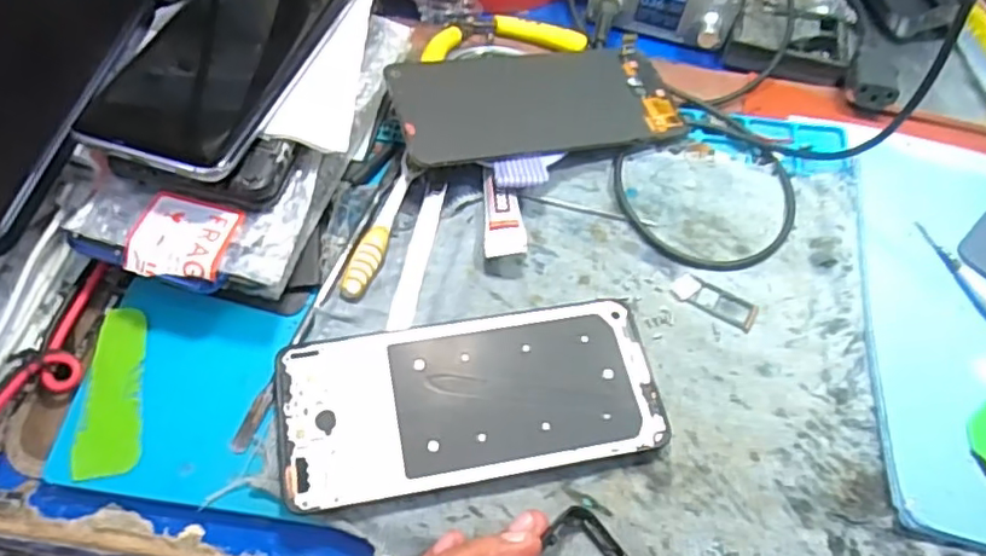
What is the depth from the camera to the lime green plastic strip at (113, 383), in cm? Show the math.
Opposite edges: (112, 309), (104, 478)
True size across the line of sight ≈ 7.0 cm
Size in the image = √((112 − 104)² + (478 − 309)²) = 169 px
Focal length ≈ 720 px
Distance = focal length × true size ÷ size in the image = 720 × 7.0 ÷ 169 = 29.8 cm
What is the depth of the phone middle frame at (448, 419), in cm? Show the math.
Opposite edges: (277, 436), (651, 369)
True size across the line of sight ≈ 16.1 cm
Size in the image = √((651 − 277)² + (436 − 369)²) = 380 px
Distance = focal length × true size ÷ size in the image = 720 × 16.1 ÷ 380 = 30.5 cm
